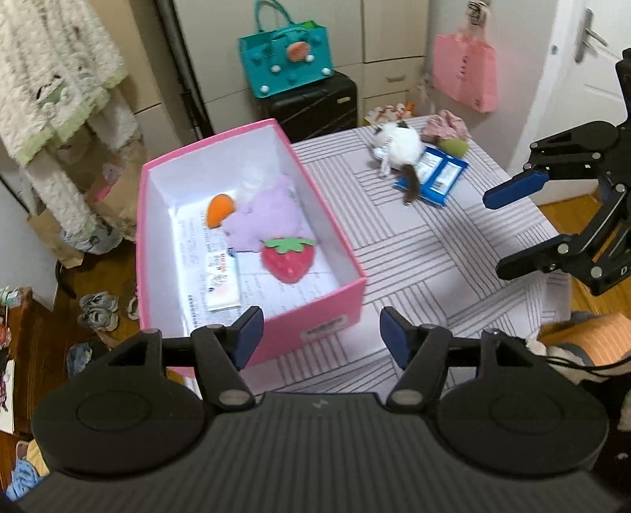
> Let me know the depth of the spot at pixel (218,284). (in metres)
Maybe 0.341 m.
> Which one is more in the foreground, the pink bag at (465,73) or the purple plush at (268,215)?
It looks like the purple plush is nearer.
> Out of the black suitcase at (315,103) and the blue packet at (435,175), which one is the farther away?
The black suitcase sits farther back.
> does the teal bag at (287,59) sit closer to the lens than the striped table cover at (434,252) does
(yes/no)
No
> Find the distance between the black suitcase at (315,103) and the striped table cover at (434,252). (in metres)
Best guess: 0.774 m.
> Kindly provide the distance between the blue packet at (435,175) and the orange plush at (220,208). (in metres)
0.335 m
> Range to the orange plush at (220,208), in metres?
The camera is 0.399 m from the orange plush at (220,208).
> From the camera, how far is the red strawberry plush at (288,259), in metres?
The depth is 0.341 m.
